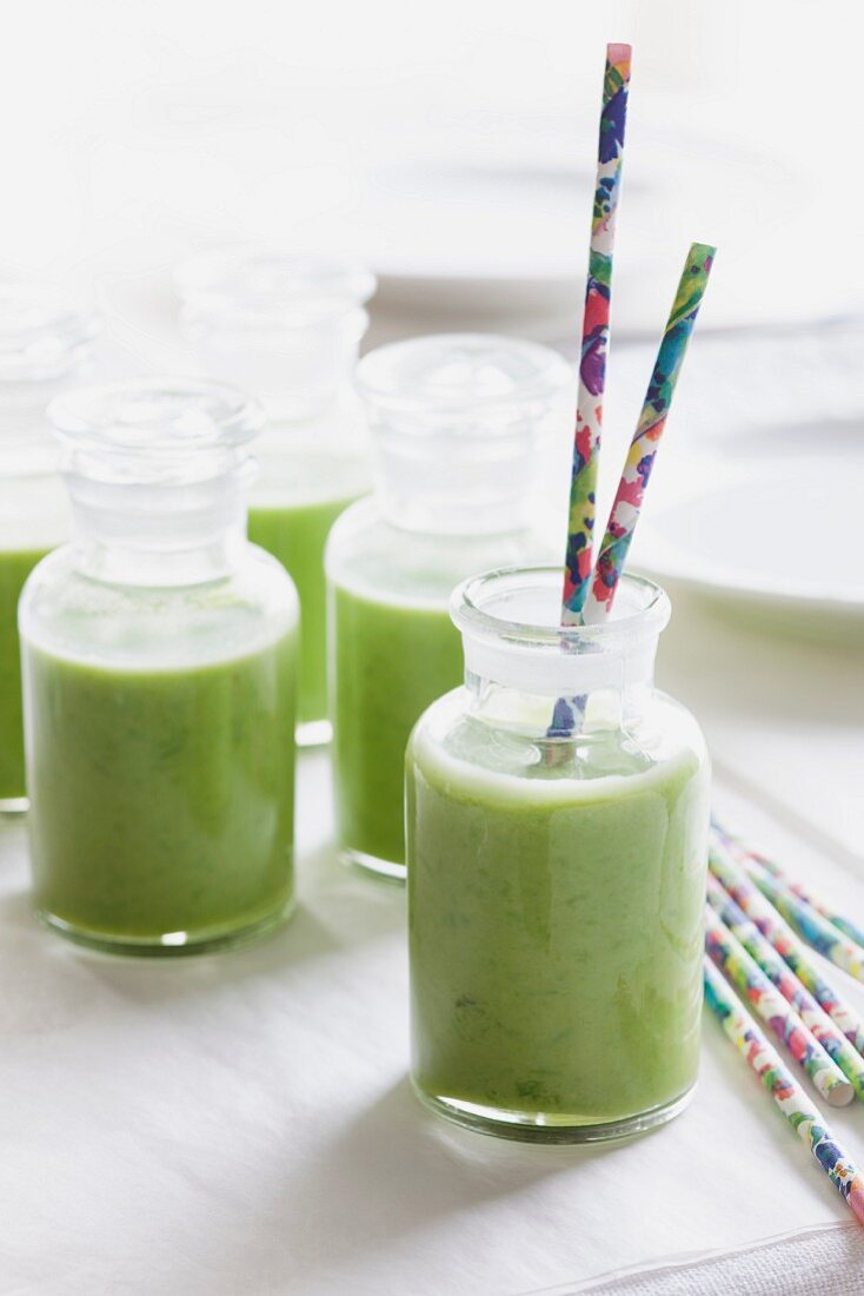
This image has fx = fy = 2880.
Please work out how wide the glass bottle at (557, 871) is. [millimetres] Looks like 64 mm.
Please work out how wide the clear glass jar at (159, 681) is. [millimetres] Looks like 66 mm.
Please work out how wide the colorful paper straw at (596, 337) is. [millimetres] Looks like 5 mm.
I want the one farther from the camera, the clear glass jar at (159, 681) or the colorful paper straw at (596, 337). The clear glass jar, by depth.
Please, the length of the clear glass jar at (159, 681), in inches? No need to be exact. 5 in end to end.
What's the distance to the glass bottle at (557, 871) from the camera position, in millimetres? It's roughly 610 mm from the lens.
